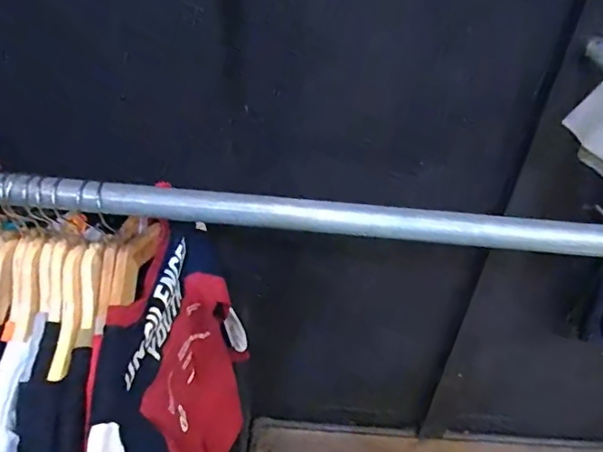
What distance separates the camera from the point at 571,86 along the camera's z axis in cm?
84.5

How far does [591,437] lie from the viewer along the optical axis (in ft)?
4.755

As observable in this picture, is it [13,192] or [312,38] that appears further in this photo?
[312,38]

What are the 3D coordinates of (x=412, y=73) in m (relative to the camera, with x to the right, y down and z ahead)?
(0.181, -0.248, 0.851)

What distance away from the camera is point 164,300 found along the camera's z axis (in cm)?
57.4

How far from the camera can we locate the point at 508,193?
945 millimetres

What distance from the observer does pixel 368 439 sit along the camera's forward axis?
153.1cm

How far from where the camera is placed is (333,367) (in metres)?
1.534

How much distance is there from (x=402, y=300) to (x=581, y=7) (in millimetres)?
928

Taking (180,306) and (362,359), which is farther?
(362,359)

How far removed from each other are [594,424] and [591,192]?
32.61 inches

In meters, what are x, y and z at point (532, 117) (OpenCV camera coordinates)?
(0.384, -0.181, 0.872)

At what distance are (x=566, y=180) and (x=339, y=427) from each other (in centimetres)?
98.7

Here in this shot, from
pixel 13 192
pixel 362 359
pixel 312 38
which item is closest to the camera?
pixel 13 192

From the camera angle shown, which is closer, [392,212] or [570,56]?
[392,212]

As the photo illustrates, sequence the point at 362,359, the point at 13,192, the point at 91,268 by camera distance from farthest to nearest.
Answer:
the point at 362,359
the point at 91,268
the point at 13,192

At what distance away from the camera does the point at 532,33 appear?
2.638 feet

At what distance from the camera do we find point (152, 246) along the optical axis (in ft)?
1.845

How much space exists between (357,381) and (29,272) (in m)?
1.211

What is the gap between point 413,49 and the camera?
0.837m

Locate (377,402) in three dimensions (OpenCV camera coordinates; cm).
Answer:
(22.8, 53.6, 155.5)

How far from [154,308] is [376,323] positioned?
1.075 m

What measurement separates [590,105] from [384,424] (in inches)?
45.02
